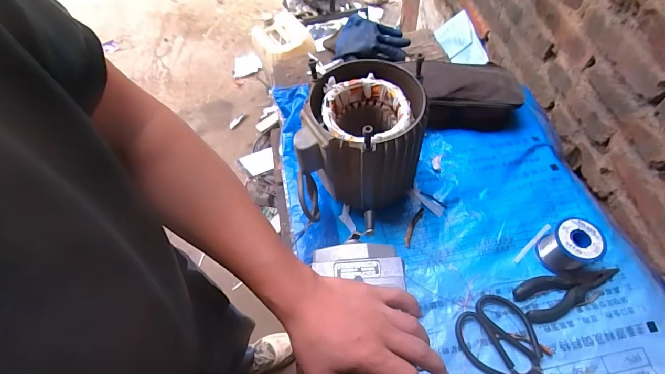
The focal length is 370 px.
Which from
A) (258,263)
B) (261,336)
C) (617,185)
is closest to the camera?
(258,263)

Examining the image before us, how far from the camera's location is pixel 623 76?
24.95 inches

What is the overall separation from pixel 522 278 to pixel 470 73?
13.75 inches

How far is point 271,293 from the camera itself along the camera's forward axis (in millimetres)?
332

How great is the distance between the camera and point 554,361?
0.463 m

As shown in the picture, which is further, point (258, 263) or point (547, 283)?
point (547, 283)

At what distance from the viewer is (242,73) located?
228.7 centimetres

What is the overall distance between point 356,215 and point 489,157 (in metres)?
0.248

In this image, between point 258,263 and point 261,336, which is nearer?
point 258,263

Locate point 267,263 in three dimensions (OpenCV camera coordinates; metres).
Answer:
(-0.059, 0.070, 0.332)

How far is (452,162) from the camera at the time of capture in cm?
62.2

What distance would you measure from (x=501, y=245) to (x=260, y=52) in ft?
4.506

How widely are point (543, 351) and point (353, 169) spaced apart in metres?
0.338

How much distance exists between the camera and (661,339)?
18.55 inches

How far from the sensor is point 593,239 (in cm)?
48.4

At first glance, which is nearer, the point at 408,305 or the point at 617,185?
the point at 408,305

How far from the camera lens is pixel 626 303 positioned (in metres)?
0.494

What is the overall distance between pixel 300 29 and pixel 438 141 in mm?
1178

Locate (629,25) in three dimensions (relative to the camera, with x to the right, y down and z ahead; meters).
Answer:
(0.494, -0.270, 0.609)

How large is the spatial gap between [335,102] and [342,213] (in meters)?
0.176

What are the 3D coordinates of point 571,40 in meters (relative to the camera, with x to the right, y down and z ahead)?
(0.486, -0.299, 0.744)

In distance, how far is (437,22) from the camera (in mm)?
1310

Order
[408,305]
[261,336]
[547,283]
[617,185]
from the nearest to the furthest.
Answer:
1. [408,305]
2. [547,283]
3. [617,185]
4. [261,336]
